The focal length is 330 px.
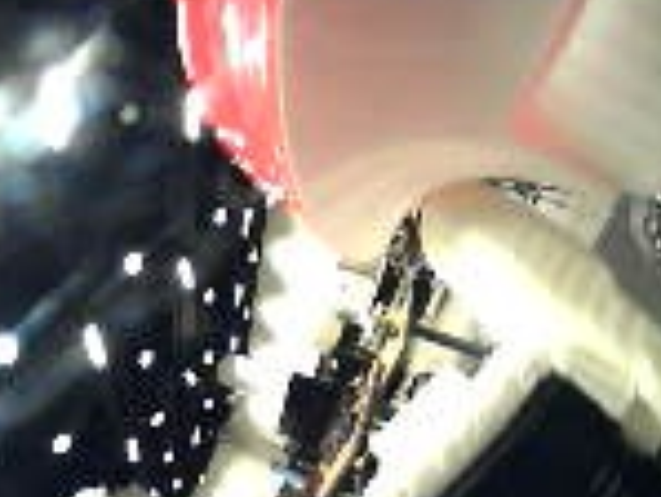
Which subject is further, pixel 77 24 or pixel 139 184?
pixel 139 184

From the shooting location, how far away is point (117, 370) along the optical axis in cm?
394.4

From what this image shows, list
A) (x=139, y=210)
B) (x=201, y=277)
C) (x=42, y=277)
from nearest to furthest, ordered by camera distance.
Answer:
(x=42, y=277)
(x=139, y=210)
(x=201, y=277)

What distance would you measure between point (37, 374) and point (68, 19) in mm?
3532

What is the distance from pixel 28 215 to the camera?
7.873ft

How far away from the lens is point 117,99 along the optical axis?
112.78 inches

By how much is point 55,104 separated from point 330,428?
3.246 meters

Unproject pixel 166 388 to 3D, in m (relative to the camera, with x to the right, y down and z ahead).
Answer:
(-2.709, 2.307, 5.018)

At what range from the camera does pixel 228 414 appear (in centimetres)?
646.7

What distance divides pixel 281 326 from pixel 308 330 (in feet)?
1.868

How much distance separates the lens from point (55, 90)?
2071mm

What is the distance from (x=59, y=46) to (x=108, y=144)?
1.089m

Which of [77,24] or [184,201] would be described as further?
[184,201]

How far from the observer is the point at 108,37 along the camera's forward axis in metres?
2.504

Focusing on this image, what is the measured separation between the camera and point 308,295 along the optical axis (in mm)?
6227

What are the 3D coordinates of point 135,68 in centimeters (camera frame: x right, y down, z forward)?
(-200.0, -183.3, 290.4)

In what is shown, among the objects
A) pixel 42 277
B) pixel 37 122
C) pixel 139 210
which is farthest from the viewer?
pixel 139 210

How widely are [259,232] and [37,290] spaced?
4.055 metres

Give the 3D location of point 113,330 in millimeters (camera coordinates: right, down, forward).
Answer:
(-2720, 1029, 3733)

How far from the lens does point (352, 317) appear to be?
19.202 ft

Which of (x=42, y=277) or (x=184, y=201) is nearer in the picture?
(x=42, y=277)

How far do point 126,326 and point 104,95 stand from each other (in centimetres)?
279.7

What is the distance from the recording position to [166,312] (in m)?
4.578
